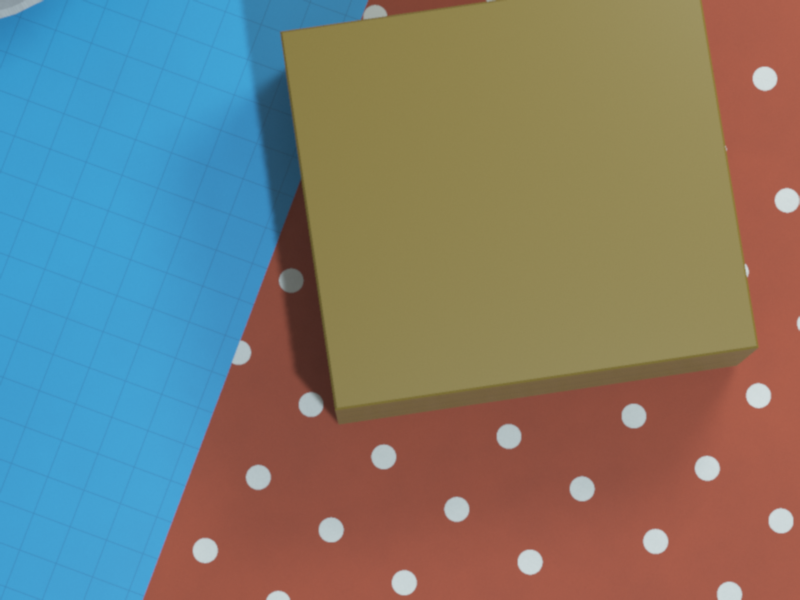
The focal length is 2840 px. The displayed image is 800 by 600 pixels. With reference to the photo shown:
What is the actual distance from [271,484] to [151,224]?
112 mm

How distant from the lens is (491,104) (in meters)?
1.050

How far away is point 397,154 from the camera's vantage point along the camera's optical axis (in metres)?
1.047

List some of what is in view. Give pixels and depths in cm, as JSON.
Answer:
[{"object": "box", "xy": [516, 201], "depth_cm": 104.5}]

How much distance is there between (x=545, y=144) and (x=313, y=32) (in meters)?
0.096

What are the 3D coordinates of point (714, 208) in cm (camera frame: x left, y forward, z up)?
(-11.6, 104.5, 3.4)

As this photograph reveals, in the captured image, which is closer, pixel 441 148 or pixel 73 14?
pixel 441 148

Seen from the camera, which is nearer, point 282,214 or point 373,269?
point 373,269

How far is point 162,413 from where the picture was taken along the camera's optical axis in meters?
1.103

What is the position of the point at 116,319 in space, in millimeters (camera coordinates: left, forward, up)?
(111, 1108, -8)

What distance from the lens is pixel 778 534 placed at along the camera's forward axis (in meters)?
1.099

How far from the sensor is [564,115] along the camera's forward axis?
104.9 centimetres

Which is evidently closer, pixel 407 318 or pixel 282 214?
pixel 407 318

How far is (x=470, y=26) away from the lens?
3.456ft

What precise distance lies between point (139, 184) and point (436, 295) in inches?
5.66

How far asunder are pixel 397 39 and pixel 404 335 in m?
0.110

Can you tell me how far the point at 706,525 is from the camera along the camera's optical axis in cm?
109.9

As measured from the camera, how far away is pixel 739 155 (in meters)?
1.117
